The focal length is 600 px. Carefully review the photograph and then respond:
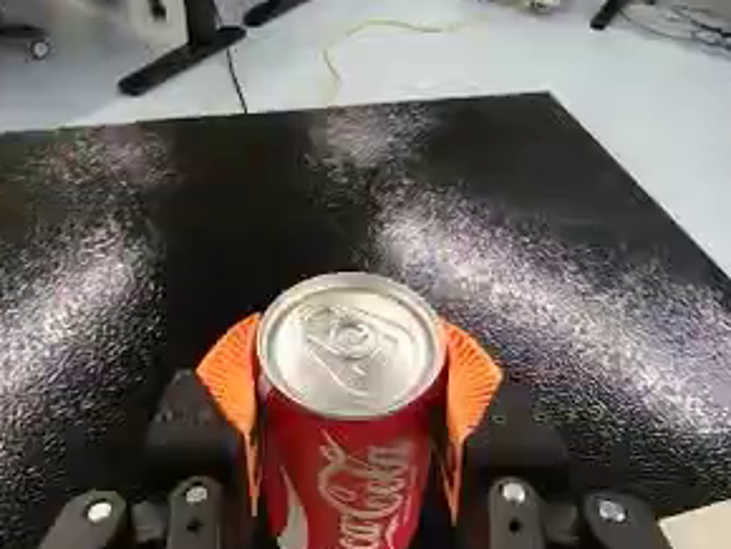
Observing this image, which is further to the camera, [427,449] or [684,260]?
[684,260]

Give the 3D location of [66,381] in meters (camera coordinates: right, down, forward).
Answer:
(-0.139, 0.050, 0.279)

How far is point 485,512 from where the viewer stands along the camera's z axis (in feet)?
0.417

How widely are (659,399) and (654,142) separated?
2.005 m

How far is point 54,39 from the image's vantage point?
6.875 ft

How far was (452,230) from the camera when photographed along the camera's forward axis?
1.252 feet

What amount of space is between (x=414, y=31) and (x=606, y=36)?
880 mm

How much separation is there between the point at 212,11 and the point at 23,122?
0.726 m

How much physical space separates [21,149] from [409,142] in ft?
0.881

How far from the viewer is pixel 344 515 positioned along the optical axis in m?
0.190

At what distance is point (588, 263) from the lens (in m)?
0.373

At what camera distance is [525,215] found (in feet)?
1.307

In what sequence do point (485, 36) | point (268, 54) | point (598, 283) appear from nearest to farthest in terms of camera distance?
point (598, 283) < point (268, 54) < point (485, 36)

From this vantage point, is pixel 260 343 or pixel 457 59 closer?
pixel 260 343

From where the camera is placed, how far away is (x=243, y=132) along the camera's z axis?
0.436 metres

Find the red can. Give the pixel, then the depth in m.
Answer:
(349, 479), 0.176 m

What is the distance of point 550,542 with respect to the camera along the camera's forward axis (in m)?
0.122

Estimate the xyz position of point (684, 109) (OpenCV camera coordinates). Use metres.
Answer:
(1.191, -0.618, 2.248)
